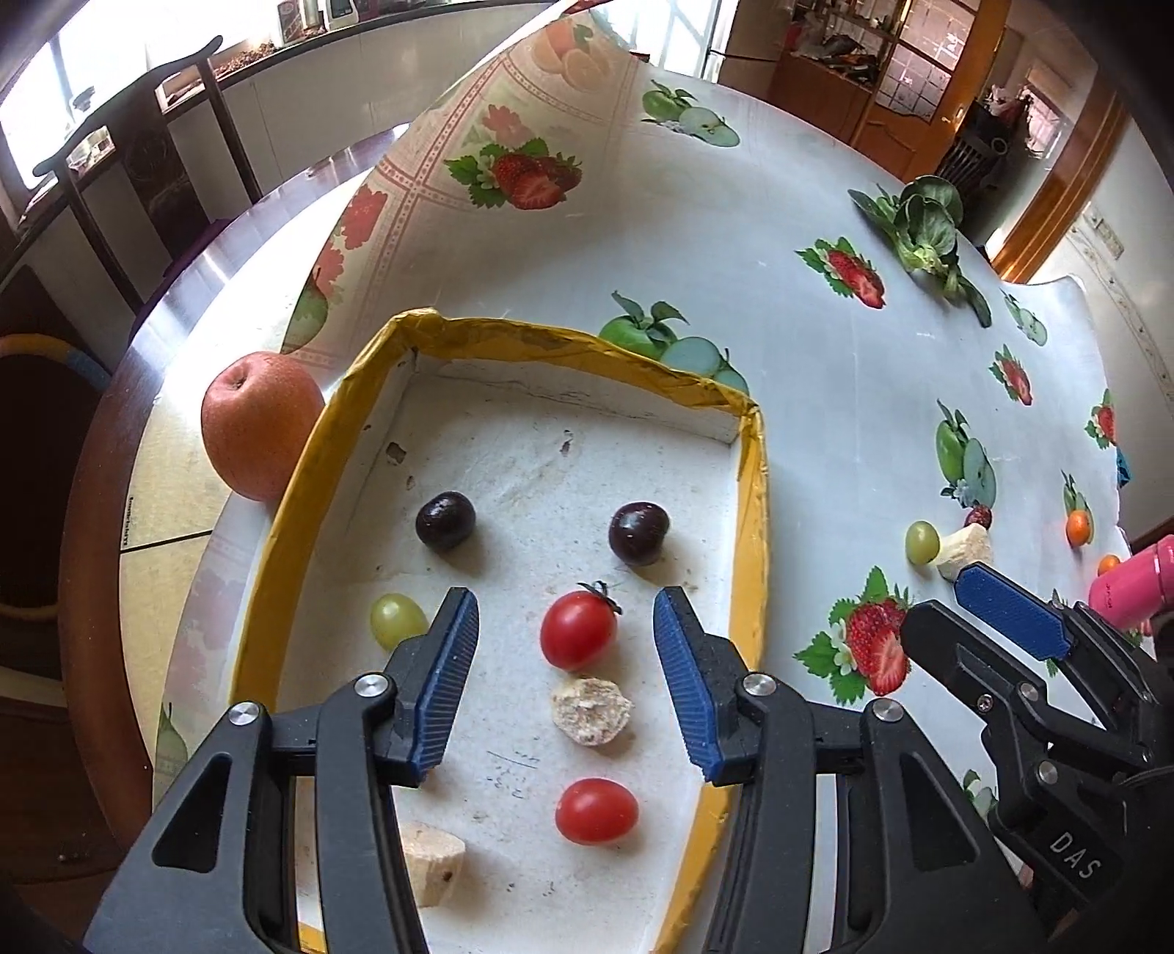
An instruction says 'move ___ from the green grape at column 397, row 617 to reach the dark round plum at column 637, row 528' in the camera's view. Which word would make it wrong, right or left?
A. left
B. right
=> A.
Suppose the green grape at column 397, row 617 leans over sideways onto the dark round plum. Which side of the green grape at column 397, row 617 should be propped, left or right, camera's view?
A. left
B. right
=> B.
